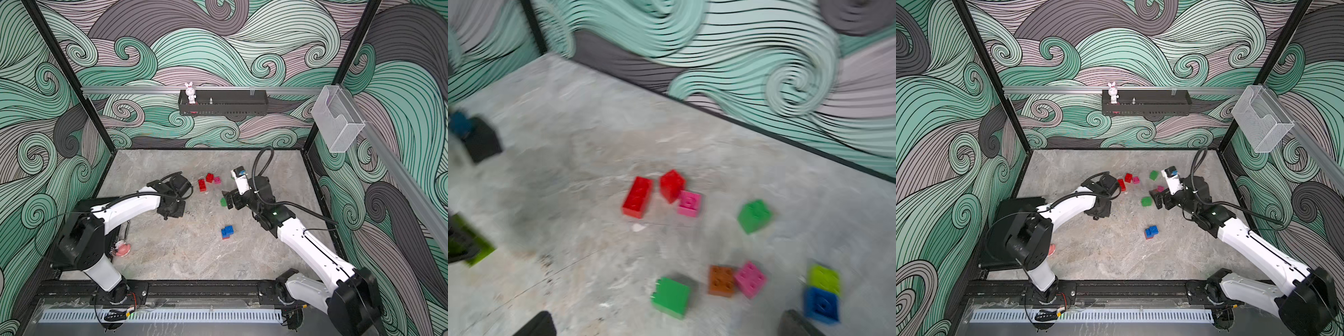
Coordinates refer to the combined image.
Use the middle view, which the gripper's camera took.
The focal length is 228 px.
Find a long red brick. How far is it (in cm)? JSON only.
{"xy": [638, 197], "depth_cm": 37.3}
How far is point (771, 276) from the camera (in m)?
0.331
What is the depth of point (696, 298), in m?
0.311
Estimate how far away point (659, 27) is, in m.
0.513
